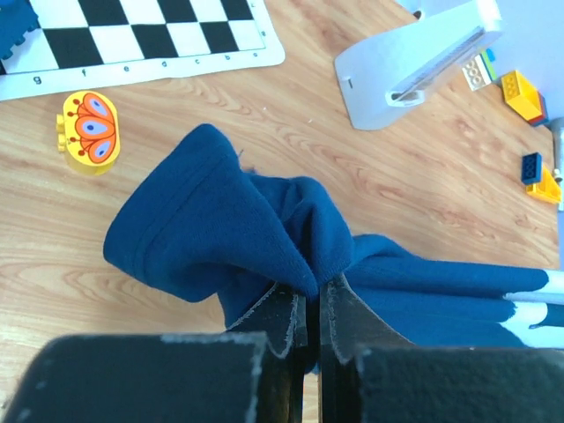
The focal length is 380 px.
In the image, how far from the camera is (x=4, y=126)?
322mm

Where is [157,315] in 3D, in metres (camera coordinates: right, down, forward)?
(-0.111, 0.094, 0.353)

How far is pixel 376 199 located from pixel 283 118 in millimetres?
171

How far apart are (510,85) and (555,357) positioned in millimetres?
896

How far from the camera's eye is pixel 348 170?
50.1cm

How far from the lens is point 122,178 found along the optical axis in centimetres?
35.9

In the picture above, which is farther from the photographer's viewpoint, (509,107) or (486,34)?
(509,107)

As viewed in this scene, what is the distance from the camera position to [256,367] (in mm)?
33

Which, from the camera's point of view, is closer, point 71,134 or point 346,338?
point 346,338

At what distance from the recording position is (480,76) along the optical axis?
0.69 metres

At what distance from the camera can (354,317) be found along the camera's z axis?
3.30 inches

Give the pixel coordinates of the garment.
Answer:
[227, 220]

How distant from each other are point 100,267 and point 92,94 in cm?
14.4

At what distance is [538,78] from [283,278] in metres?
0.90

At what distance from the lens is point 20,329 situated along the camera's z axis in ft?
0.99

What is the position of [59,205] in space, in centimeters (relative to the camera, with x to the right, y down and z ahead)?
(-18.3, -0.5, 33.0)

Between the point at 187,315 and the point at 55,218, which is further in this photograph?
the point at 187,315

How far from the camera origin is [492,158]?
69.8cm
